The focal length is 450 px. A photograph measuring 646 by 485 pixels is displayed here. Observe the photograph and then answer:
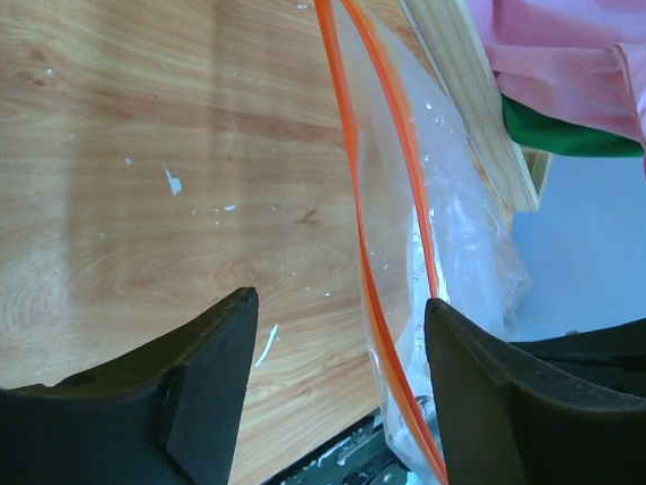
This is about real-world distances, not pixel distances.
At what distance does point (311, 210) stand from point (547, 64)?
27.3 centimetres

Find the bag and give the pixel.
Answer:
(459, 231)

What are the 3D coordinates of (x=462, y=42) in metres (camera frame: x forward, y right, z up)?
(0.414, 0.132, 0.189)

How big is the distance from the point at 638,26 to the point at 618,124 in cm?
14.2

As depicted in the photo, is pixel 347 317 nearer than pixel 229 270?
No

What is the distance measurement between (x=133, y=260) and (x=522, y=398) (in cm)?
22.0

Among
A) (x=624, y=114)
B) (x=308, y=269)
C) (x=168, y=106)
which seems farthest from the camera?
(x=624, y=114)

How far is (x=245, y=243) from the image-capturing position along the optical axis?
0.299 meters

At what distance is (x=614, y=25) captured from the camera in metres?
0.444

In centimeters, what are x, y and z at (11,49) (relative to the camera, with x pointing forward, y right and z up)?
(18.9, -13.0, 8.1)

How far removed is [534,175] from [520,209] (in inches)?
2.25

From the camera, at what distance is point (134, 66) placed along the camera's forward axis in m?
0.228

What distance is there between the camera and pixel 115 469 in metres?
0.062

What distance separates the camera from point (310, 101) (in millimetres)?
329

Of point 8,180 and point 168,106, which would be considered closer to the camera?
point 8,180

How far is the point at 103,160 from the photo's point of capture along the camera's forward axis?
0.223 metres

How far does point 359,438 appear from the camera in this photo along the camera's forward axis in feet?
1.446

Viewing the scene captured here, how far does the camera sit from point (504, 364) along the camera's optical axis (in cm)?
8.5
